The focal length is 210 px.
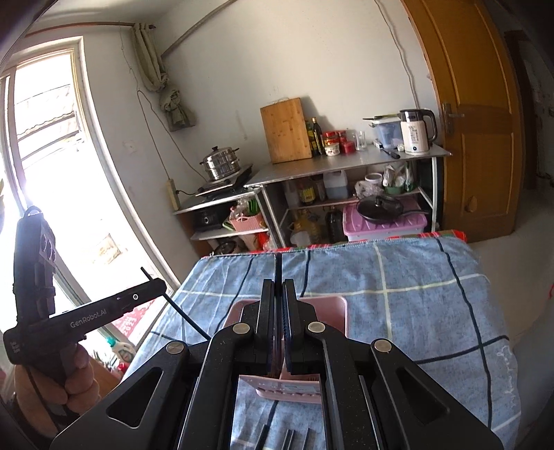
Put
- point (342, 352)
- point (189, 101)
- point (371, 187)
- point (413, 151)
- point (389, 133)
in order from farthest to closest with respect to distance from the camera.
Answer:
point (189, 101), point (371, 187), point (389, 133), point (413, 151), point (342, 352)

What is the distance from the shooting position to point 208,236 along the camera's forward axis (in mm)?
1559

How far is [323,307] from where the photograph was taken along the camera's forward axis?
0.24m

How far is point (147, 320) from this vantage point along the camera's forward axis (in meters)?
1.36

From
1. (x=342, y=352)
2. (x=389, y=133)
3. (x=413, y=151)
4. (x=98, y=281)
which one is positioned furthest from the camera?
(x=98, y=281)

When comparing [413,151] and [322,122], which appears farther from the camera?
[322,122]

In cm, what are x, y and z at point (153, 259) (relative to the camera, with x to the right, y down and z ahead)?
(-90.0, 19.8, 138.2)

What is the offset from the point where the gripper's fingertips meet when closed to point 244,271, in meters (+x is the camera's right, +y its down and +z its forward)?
(-0.084, 0.068, 0.428)

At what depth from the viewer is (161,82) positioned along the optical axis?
3.852ft

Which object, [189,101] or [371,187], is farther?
[189,101]

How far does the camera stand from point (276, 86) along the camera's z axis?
4.131 feet

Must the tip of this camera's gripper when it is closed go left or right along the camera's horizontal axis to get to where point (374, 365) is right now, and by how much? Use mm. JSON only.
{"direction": "right", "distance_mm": 33}

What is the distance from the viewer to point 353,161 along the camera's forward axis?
1.07m

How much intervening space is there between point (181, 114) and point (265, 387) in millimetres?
1855

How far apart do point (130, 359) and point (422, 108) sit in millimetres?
2557

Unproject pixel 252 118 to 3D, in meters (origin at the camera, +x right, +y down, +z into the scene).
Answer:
(-0.176, -0.863, 1.439)

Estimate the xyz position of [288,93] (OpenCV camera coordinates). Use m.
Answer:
(0.094, -0.981, 1.273)

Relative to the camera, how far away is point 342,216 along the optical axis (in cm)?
153.8

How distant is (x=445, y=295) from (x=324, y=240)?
1.39 m

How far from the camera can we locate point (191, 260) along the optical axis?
1.64m

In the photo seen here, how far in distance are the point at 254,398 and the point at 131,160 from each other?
4.882ft

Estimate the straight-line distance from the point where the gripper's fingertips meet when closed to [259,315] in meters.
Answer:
0.04

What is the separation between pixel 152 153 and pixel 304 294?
1.47 meters

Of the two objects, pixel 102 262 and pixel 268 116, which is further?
pixel 102 262

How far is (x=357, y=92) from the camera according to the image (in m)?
1.14

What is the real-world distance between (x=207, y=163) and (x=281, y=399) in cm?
141.6

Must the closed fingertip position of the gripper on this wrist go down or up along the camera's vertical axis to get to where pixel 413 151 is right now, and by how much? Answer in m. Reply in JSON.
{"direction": "up", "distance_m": 0.454}
